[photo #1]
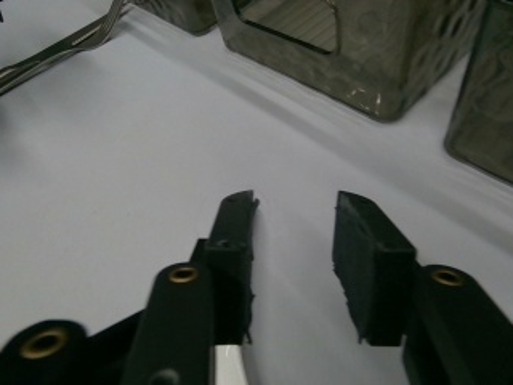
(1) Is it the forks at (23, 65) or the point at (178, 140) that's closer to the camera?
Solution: point at (178, 140)
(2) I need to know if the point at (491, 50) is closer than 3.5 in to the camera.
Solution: no
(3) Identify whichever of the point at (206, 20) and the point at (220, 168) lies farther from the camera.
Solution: point at (206, 20)
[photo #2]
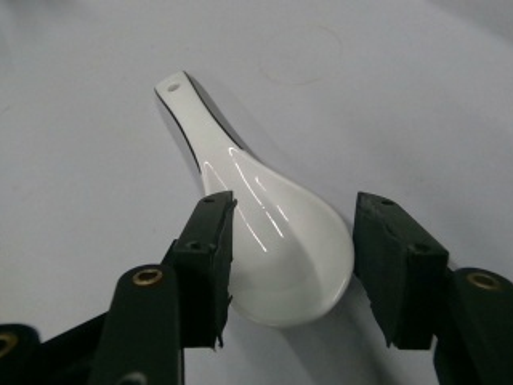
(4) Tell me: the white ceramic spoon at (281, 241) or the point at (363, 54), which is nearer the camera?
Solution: white ceramic spoon at (281, 241)
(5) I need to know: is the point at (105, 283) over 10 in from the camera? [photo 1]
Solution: no
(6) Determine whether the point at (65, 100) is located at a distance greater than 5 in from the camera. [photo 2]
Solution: yes
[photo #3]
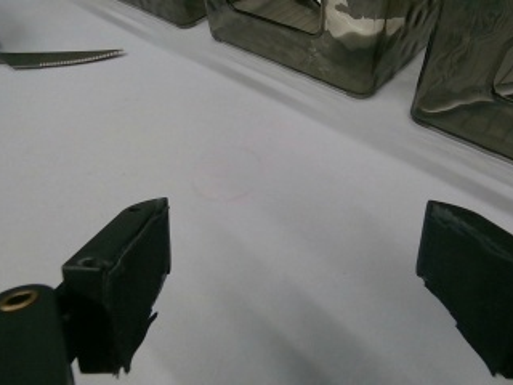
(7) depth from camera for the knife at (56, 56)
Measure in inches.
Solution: 11.6
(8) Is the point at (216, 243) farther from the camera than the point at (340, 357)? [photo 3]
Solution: yes
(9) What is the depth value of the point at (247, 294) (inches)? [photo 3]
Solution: 5.8
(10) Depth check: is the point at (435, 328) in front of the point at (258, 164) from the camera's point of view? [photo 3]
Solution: yes
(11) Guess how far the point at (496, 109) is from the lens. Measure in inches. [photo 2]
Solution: 5.0
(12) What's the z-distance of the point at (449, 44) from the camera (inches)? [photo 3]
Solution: 6.3
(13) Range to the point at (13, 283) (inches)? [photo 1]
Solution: 7.3
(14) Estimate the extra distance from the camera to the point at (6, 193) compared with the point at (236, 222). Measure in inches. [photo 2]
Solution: 2.5
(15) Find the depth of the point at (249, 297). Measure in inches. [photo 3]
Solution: 5.7
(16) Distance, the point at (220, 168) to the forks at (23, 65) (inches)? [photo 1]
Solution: 9.7
